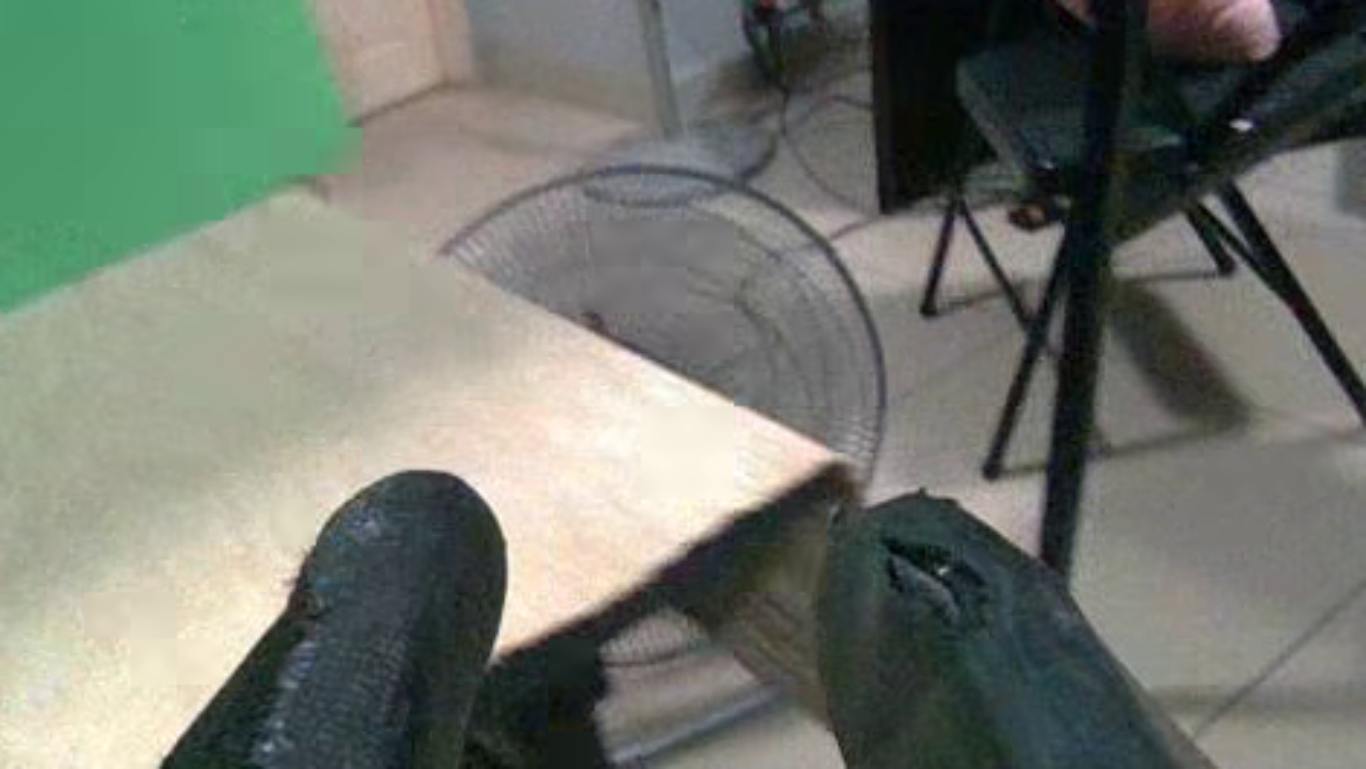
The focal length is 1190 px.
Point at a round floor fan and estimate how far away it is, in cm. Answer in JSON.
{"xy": [770, 323], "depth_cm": 98.4}
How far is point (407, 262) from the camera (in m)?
0.444
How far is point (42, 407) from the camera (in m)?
0.422
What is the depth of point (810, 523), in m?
0.291
